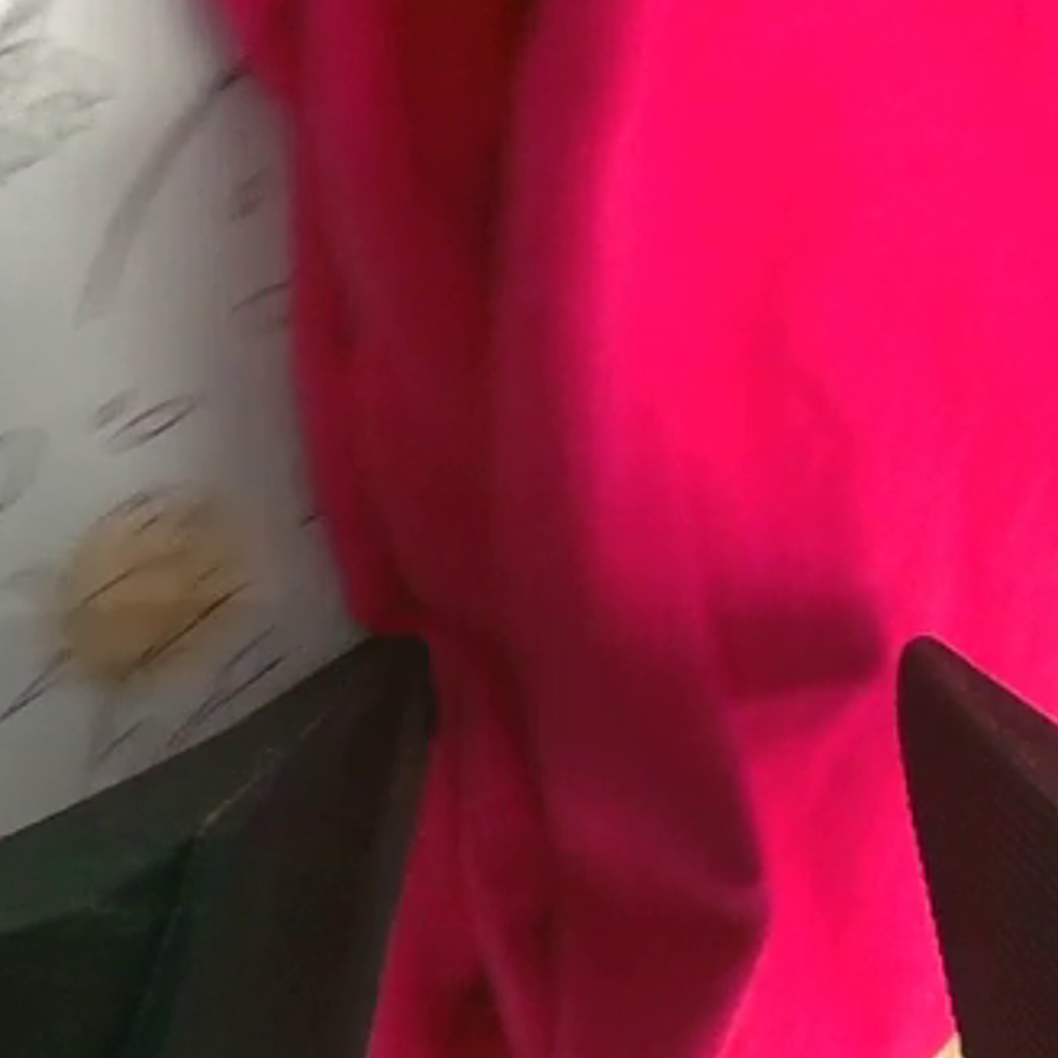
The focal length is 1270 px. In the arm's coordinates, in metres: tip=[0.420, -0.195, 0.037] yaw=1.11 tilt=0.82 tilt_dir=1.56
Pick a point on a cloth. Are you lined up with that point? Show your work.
Cloth: at (849, 137)
Going straight down, the gripper lands at: (650, 655)
Gap right in the image ≈ 0.020 m
Gap up in the image ≈ 0.059 m
Image right, in the arm's axes = (cos(yaw), sin(yaw)) = (cos(1.11), sin(1.11)) = (0.445, 0.896)
Image up, in the arm's axes = (-sin(yaw), cos(yaw)) = (-0.896, 0.445)
Move = gap right · image right + gap up · image up = 0.020 · (0.445, 0.896) + 0.059 · (-0.896, 0.445) = (-0.044, 0.044) m
New position = tip + move = (0.420, -0.195) + (-0.044, 0.044) = (0.376, -0.151) m
Distance to move = √((-0.044)² + 0.044²) = 0.062 m
Lined up (within 0.02 m)? 0.062 ≥ 0.02, so no
